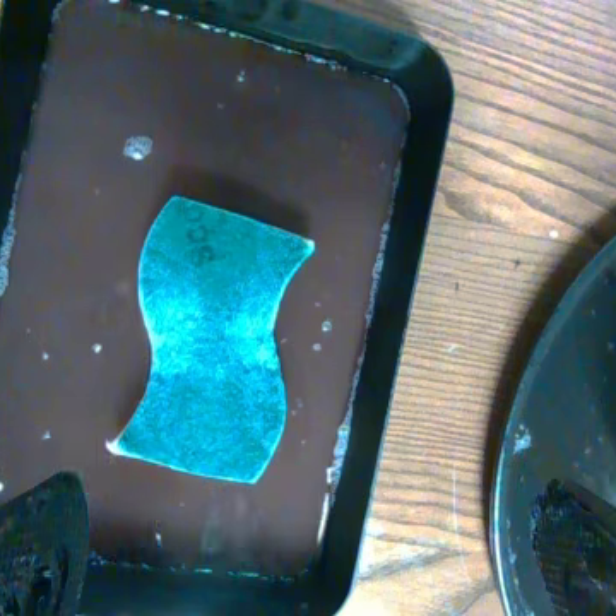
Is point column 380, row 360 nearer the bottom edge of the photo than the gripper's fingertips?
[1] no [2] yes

1

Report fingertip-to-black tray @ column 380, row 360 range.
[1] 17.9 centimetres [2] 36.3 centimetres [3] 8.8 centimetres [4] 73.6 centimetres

1

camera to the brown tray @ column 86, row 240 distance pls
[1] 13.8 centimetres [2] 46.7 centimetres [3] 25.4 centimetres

3

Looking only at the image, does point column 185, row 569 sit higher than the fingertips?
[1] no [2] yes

1

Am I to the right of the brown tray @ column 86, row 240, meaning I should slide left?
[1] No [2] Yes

2

